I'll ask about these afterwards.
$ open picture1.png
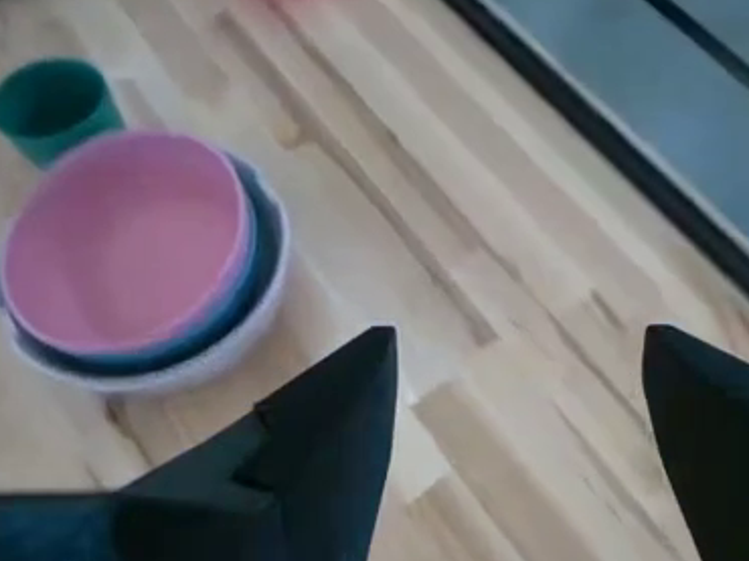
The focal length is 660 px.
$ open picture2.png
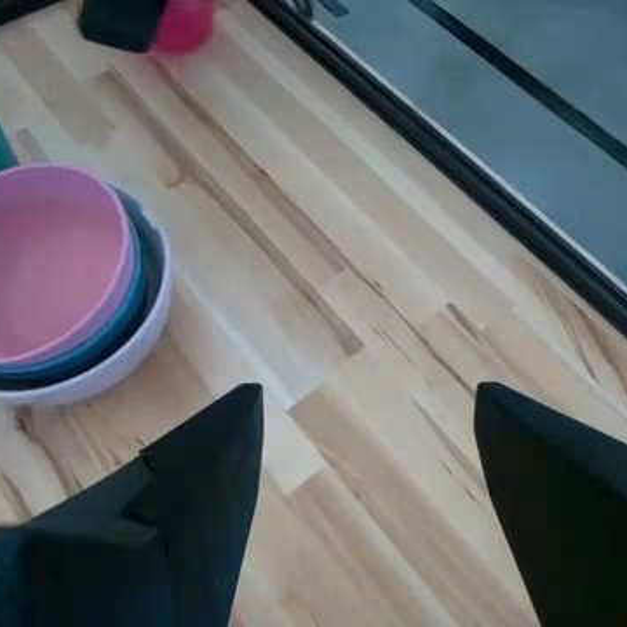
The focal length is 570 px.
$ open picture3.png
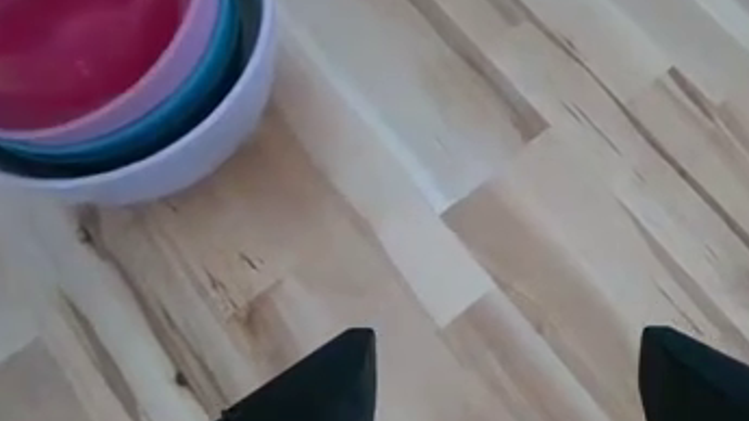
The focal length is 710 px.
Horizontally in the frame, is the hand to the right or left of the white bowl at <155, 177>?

Right

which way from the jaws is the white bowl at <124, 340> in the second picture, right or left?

Left

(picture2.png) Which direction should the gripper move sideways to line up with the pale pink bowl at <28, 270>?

Left

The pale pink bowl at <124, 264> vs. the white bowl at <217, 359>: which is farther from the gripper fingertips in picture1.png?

The pale pink bowl

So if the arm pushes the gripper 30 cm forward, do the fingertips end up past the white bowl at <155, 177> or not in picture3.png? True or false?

True

